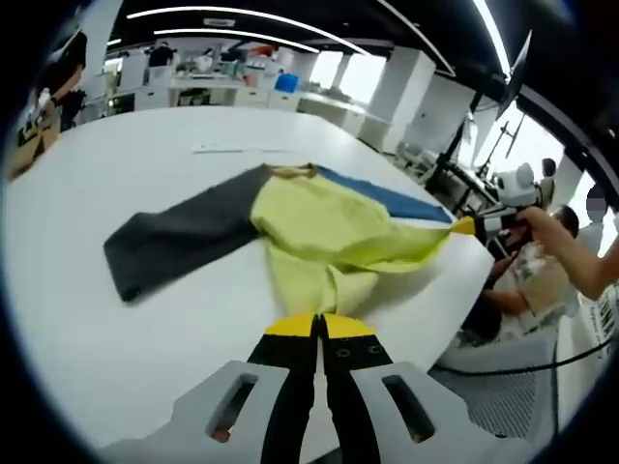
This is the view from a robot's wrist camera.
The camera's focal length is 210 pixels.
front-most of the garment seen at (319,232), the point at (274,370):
point at (274,370)
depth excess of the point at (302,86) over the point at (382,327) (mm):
4040
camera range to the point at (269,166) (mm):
437
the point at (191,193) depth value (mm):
297
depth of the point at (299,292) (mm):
214
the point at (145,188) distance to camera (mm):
265
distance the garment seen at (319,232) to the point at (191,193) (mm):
225
